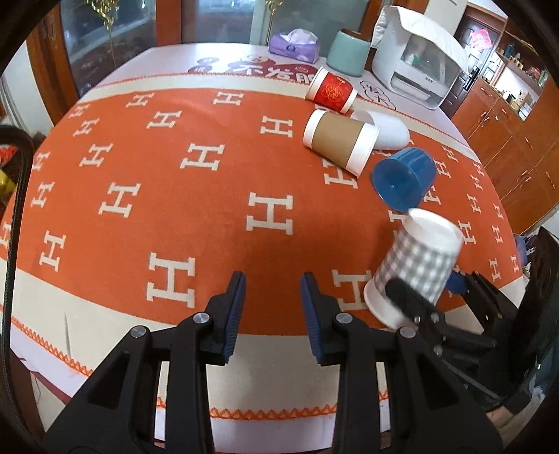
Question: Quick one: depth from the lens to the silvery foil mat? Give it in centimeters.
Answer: I can't tell, because I don't see any silvery foil mat.

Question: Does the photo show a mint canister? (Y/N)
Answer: Y

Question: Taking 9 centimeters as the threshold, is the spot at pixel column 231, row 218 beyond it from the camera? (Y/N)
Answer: Y

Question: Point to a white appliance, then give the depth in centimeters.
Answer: column 416, row 66, 40.3 centimeters

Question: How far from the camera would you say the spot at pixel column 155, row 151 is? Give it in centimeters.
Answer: Close to 23.9 centimeters.

